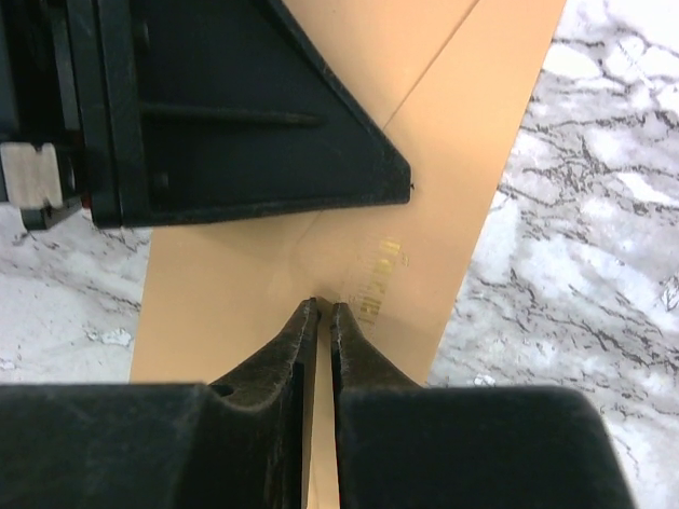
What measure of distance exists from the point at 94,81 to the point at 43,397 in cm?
6.4

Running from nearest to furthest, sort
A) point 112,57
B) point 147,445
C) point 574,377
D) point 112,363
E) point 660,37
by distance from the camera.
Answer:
point 147,445 < point 112,57 < point 660,37 < point 574,377 < point 112,363

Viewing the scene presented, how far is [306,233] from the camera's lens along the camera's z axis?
0.147m

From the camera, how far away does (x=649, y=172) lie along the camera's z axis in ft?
0.431

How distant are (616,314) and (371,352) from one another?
9.8 cm

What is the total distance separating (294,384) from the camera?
0.095 m

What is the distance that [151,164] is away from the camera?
9.3 cm

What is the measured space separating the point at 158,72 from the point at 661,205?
0.150 meters

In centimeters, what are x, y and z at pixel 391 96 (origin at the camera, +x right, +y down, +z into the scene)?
(1.6, -5.0, 13.4)

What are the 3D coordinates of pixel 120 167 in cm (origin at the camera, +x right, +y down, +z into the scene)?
(-4.2, -1.7, 8.1)

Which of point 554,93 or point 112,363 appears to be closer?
point 554,93

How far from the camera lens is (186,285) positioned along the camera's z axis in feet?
0.516

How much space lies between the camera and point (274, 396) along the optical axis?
0.074 meters

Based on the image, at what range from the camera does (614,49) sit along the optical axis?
12.5cm

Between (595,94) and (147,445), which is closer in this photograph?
(147,445)

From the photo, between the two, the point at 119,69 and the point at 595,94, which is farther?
the point at 595,94

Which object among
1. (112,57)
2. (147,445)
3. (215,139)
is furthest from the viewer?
(215,139)

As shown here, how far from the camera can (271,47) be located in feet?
0.339

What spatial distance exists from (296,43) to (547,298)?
4.46 inches

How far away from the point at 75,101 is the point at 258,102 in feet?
0.131

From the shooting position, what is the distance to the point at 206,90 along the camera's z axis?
9.8 centimetres

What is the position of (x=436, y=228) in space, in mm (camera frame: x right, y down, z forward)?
(32, -9, 141)

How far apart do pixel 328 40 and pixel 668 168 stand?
0.114m
